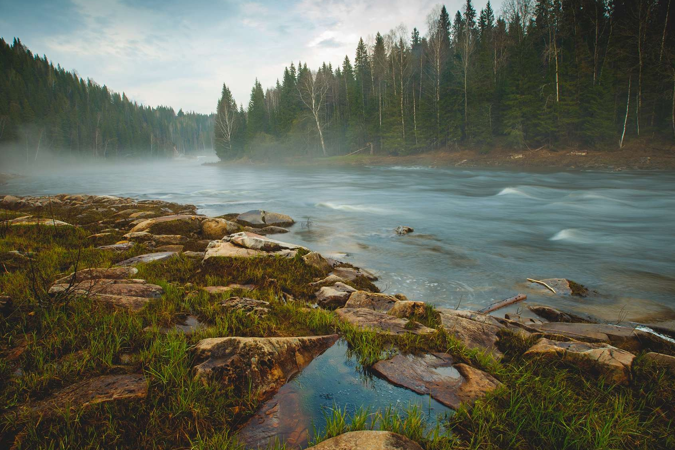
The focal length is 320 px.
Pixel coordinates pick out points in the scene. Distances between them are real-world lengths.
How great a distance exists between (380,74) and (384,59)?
392 centimetres

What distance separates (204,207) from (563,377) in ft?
50.5

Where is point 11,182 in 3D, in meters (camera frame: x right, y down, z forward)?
(-32.12, -4.22, 30.38)

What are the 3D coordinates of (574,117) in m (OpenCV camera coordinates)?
(22.99, -10.52, 31.94)

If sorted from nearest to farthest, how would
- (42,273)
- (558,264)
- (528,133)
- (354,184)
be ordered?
(42,273)
(558,264)
(354,184)
(528,133)

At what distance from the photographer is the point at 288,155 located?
56841mm

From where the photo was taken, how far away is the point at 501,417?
230 cm

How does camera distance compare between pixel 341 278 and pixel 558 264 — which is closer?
pixel 341 278

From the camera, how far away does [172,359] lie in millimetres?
2468

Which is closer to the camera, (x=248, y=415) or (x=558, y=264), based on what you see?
(x=248, y=415)

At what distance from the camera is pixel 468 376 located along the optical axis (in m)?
2.75

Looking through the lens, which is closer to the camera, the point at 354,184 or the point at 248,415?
the point at 248,415

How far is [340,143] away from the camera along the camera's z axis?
183 ft

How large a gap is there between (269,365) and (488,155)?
39046 millimetres

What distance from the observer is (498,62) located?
4041cm

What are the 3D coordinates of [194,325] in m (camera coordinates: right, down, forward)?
(-1.43, 1.00, 3.18)

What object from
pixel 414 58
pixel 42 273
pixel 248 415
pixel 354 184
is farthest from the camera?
pixel 414 58

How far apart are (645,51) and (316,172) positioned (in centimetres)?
3246

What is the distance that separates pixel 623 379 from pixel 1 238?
865 cm

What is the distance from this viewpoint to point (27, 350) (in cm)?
240

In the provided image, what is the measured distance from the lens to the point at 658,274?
288 inches

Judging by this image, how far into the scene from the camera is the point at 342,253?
811 centimetres

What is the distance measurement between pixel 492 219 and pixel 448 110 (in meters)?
31.8
